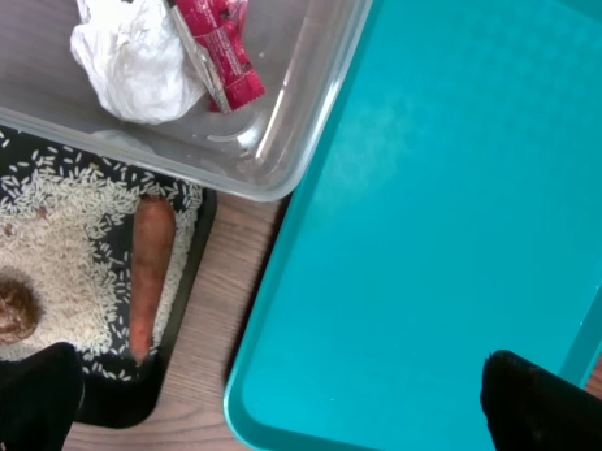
Test: the carrot at x=154, y=237 width greater than 40mm? no
Guess how far the carrot at x=154, y=237 is from the lens. (in mm) 275mm
